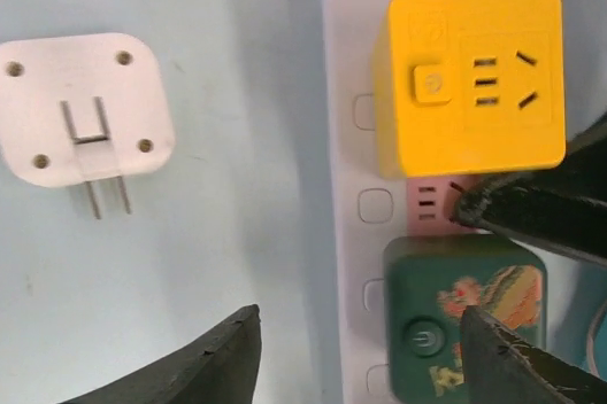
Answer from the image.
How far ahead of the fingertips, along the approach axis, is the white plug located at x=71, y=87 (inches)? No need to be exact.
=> Around 4 inches to go.
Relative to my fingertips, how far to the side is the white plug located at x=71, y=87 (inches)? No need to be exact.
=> 5 inches to the left.
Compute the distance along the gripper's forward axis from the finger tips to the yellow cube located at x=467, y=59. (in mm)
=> About 81 millimetres.
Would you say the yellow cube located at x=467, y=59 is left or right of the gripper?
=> Confirmed: right.
